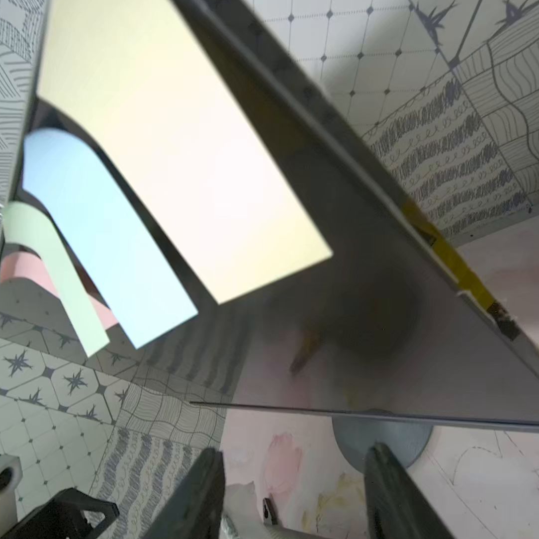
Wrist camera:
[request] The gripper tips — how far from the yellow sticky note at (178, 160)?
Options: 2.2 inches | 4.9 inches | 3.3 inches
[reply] 3.3 inches
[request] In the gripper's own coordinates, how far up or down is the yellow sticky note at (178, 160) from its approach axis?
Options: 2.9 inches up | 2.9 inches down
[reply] 2.9 inches up
